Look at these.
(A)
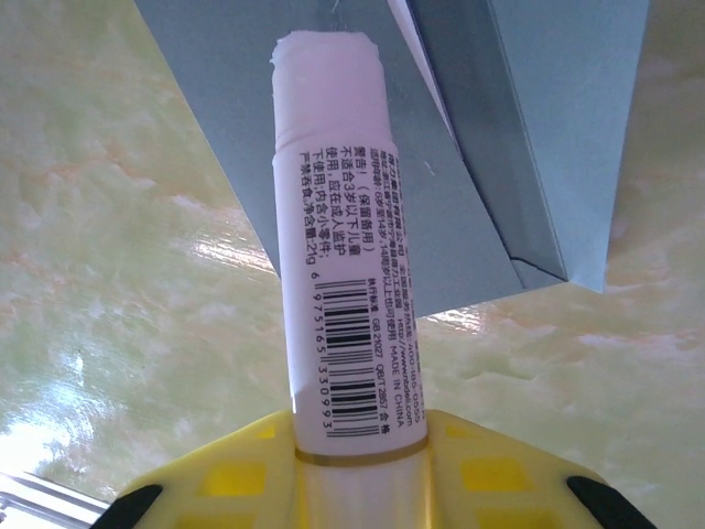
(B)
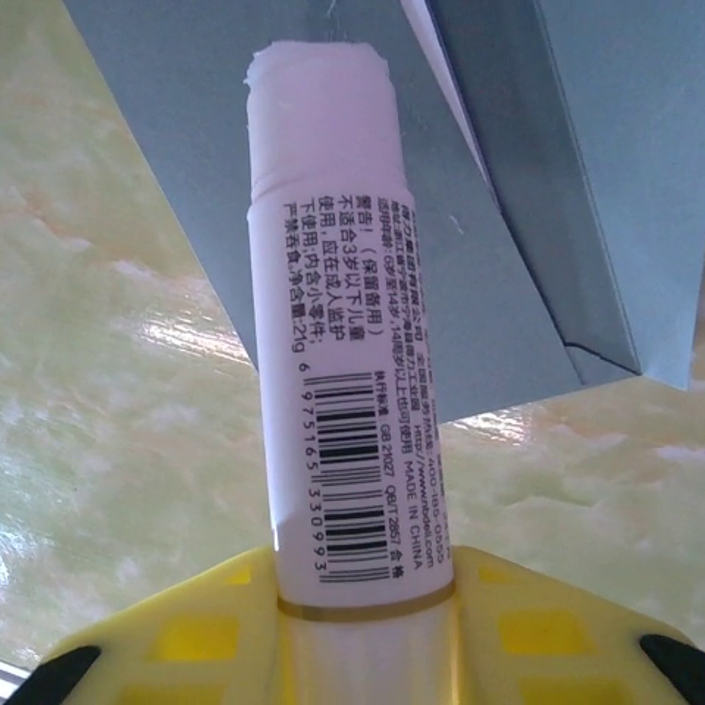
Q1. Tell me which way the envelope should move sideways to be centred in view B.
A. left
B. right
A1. A. left

